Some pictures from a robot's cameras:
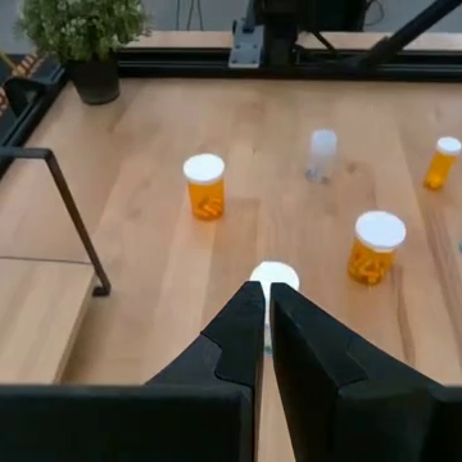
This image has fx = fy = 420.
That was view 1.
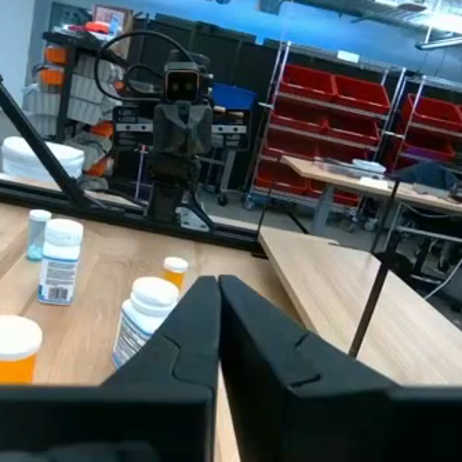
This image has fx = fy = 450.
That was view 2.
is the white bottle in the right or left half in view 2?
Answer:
left
